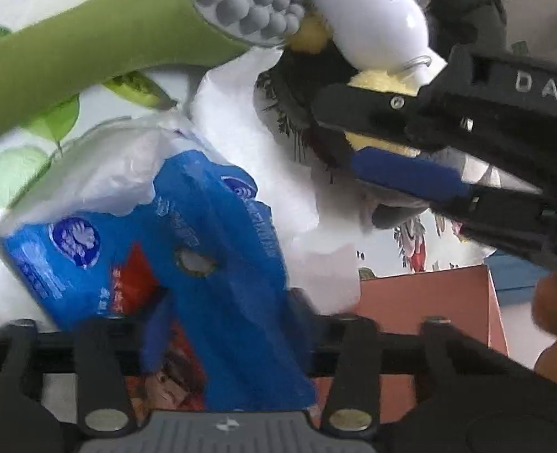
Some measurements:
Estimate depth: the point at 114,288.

The range from the camera to the point at 114,288 is 14.1 centimetres.

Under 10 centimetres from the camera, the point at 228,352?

No

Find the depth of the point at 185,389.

Relative to the camera, the point at 185,389 sits at a depth of 15.6 centimetres.

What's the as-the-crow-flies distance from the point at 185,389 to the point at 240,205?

The straight-line distance between the point at 185,389 and the point at 240,205 is 7.9 centimetres.

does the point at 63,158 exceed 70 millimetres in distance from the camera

Yes

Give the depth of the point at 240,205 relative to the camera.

Along the camera's viewing axis, the point at 240,205 is 14.0 centimetres out.

